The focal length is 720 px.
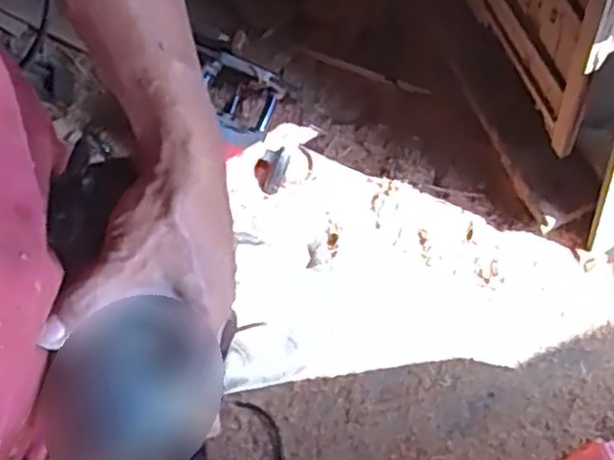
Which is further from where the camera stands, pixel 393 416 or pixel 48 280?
pixel 393 416

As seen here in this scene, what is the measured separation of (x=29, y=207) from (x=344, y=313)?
1.024 meters

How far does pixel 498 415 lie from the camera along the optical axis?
1.254 meters

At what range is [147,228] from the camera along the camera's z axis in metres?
0.383

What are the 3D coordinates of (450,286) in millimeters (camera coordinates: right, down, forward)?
(272, 107, 1349)

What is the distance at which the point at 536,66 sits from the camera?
3.718 feet

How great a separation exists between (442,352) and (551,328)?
20.5 cm

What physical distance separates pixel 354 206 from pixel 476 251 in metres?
0.251

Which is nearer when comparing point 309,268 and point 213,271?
point 213,271

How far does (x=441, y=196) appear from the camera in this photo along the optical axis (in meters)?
1.372

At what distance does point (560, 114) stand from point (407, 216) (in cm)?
39.7

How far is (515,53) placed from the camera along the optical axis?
1.209m

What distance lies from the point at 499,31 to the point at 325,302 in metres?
0.595

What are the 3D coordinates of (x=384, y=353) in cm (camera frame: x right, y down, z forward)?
(14.5, 22.6, 133.0)

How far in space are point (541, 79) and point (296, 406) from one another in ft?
2.308

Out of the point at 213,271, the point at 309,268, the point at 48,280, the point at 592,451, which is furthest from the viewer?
the point at 309,268

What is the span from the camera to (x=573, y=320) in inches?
50.90

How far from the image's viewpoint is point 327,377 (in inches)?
51.87

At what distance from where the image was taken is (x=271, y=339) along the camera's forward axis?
52.97 inches

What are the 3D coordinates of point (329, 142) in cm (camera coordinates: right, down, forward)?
(5.0, -18.3, 150.0)

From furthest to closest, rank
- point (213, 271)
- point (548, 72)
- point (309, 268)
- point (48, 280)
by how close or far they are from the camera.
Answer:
point (309, 268)
point (548, 72)
point (213, 271)
point (48, 280)

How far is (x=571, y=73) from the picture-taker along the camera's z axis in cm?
98.6

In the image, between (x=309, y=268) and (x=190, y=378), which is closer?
(x=190, y=378)
